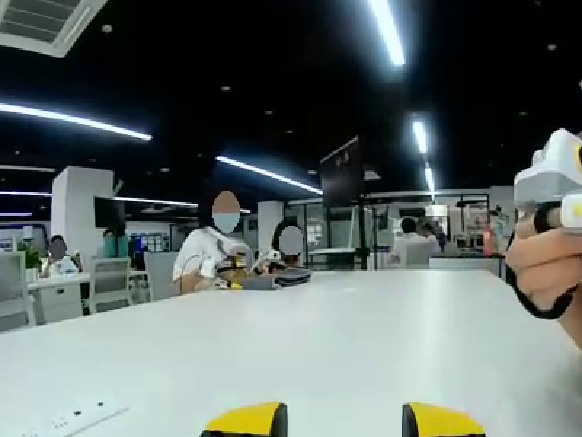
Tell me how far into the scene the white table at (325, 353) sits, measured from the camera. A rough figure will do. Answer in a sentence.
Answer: From where the picture was taken, the white table at (325, 353) is about 0.4 metres away.
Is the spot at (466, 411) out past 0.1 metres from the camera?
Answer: yes
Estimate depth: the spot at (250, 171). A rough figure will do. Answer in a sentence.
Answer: From the viewpoint of this photo, the spot at (250, 171) is 5.9 metres away.
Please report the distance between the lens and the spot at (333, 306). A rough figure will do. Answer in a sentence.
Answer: The range from the camera to the spot at (333, 306) is 0.8 metres.
